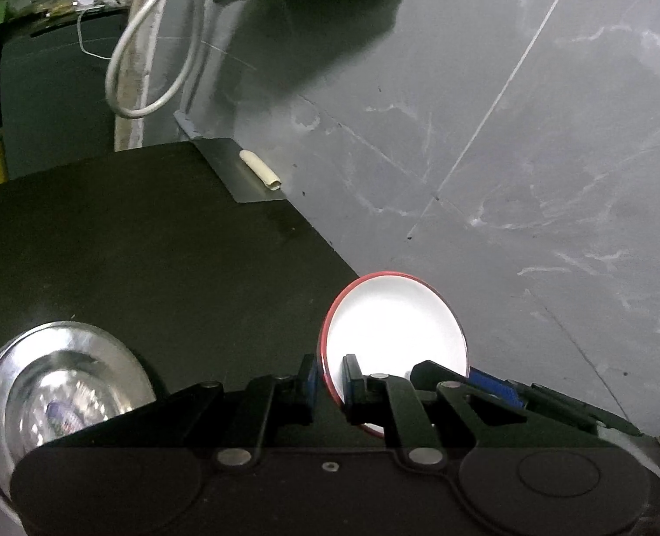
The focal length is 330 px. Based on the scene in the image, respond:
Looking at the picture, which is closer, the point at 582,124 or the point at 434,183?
the point at 582,124

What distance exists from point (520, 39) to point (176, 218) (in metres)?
0.415

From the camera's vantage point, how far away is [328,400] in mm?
282

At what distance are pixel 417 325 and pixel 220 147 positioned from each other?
1.490ft

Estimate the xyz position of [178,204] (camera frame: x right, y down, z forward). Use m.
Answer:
(-0.193, -0.082, 0.380)

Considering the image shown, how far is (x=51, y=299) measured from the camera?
0.228 metres

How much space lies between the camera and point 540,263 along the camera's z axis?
254 millimetres

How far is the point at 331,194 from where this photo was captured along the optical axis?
0.414 m

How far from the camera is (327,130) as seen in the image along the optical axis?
1.263ft

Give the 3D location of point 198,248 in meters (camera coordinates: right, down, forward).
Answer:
(-0.147, -0.022, 0.345)

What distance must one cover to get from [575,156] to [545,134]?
33 mm

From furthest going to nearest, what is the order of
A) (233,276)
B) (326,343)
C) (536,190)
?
(233,276) → (536,190) → (326,343)

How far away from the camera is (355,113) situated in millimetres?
348

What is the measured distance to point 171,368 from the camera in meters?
0.245

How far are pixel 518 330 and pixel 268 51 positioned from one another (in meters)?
0.497

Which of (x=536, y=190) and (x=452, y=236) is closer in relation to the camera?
(x=536, y=190)

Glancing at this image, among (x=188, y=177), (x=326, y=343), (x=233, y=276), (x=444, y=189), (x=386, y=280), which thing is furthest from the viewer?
(x=188, y=177)

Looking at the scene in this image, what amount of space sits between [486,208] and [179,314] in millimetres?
305

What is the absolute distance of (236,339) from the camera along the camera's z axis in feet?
0.952

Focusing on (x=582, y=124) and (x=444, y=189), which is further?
(x=444, y=189)

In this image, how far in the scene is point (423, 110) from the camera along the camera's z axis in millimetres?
292

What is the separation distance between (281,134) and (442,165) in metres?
0.248

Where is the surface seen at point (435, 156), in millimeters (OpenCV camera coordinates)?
(105, -112, 301)
